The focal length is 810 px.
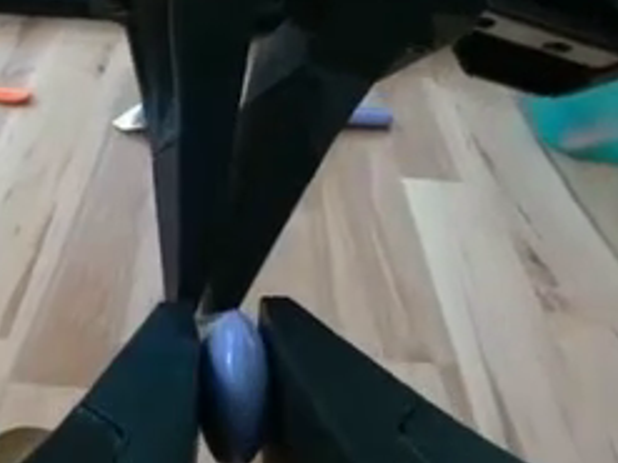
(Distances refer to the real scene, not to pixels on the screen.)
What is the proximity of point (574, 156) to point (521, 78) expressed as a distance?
28.7cm

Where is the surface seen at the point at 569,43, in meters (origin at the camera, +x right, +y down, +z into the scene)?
(0.058, -0.043, 0.195)

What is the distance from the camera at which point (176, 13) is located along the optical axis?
0.490 ft

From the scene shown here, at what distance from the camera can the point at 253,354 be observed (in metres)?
0.09

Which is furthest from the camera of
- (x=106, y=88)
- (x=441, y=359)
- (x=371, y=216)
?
(x=106, y=88)

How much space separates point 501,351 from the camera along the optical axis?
344mm

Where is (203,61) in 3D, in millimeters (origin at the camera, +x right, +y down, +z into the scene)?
(-20, -32, 152)

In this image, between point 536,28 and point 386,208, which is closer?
point 536,28

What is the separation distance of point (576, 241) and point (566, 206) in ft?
0.11

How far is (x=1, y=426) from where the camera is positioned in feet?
0.88

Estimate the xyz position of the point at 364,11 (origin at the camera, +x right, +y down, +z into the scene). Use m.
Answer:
(0.010, -0.042, 0.159)

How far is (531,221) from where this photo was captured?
0.43m

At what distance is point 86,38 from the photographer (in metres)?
0.56

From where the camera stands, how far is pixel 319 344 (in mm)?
92

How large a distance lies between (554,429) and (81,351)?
17.5 cm

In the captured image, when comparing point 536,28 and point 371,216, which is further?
point 371,216

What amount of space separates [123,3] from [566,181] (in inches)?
13.62

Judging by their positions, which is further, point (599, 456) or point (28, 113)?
point (28, 113)

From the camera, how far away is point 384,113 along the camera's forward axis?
500mm

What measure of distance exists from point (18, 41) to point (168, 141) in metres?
0.44

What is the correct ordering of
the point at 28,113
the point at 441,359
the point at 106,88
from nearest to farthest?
the point at 441,359 → the point at 28,113 → the point at 106,88

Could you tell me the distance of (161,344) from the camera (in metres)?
0.09

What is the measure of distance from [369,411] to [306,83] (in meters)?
0.10
